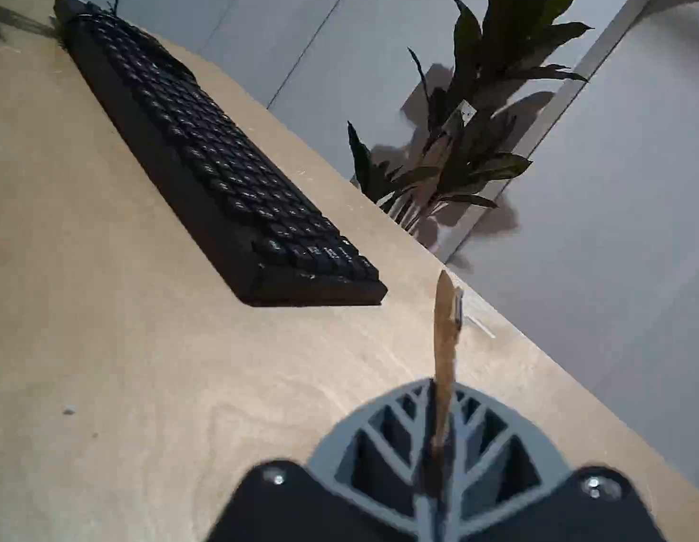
Prompt: Give me the range from the camera to point (281, 64). Report lengths in mm. Just the number.
Response: 2374

Prompt: Does the camera see point (423, 122) at a greater distance than point (318, 224)?
Response: Yes.

Prompt: Which of point (614, 452) and point (234, 269) is at the front, depth-wise?
Response: point (234, 269)

Prompt: What depth does the camera see point (4, 220) at (mm)? Just the number.
Response: 189

Prompt: Camera-to-point (230, 401) range (mm)? Just the number.
Response: 184

